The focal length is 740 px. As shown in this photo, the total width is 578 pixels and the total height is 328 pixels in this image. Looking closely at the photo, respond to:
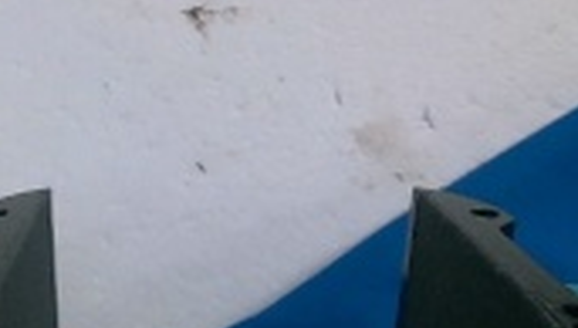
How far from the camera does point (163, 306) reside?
13.2 centimetres

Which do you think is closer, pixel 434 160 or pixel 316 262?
pixel 316 262

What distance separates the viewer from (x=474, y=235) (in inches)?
3.71

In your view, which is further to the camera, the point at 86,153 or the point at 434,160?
the point at 434,160

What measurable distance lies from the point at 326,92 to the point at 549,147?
0.050m

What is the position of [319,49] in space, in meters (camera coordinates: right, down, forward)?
(0.006, -0.027, 0.181)

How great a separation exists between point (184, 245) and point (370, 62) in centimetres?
6.9

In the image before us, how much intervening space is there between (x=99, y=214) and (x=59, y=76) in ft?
0.121

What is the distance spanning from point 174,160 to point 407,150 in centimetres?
5.2

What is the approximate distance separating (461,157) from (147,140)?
70 mm

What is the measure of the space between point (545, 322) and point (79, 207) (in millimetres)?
92

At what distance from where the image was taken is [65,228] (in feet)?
0.449

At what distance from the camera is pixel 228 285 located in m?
0.138

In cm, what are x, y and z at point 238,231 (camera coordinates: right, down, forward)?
(-1.0, 1.4, 14.6)

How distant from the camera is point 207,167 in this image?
153mm

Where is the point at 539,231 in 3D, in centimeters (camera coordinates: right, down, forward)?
(5.0, 1.4, 15.8)

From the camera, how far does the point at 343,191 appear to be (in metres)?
0.158

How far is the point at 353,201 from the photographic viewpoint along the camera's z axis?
157 millimetres

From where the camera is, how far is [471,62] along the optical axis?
0.625 feet

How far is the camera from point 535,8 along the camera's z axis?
0.683ft
